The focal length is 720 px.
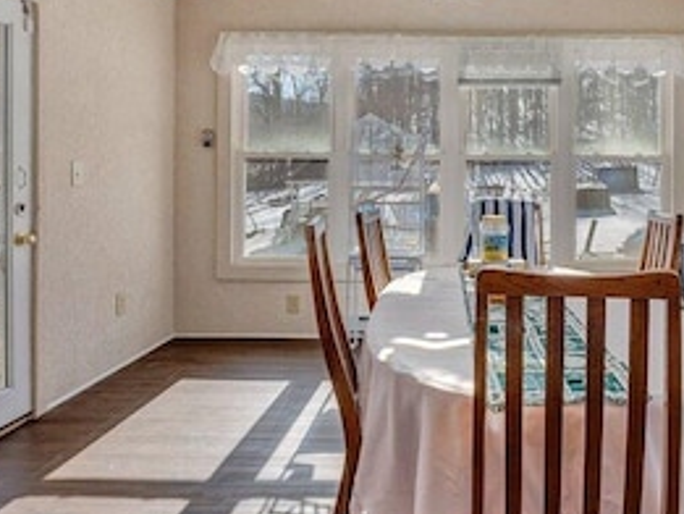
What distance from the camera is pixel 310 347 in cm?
485

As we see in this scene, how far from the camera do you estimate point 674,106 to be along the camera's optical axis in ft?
14.7

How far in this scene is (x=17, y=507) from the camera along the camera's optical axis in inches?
111

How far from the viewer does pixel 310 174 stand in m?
5.01

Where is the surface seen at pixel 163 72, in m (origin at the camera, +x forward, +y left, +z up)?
(4.88, 1.12, 1.24)

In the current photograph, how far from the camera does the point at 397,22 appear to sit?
4.72 metres

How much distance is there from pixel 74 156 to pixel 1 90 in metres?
0.58

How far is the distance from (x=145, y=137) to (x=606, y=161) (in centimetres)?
300

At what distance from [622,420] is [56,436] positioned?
2760 millimetres

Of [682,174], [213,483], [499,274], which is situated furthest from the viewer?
[682,174]

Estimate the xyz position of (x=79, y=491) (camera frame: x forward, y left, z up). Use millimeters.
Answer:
(2907, 907, -829)

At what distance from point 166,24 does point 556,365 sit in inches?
170

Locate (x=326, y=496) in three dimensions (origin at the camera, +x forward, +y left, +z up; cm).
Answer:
(271, 2, -84)

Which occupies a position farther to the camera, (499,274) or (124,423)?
(124,423)

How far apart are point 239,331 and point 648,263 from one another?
2976 mm

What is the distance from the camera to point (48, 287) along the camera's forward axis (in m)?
3.81

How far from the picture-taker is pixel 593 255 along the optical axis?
15.5 ft

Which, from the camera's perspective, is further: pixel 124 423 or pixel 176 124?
pixel 176 124

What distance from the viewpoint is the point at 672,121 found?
14.8 feet

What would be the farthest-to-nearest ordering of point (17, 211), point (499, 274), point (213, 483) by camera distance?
1. point (17, 211)
2. point (213, 483)
3. point (499, 274)

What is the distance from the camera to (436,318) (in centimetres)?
218

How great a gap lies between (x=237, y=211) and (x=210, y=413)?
177cm

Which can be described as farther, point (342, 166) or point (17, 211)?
point (342, 166)
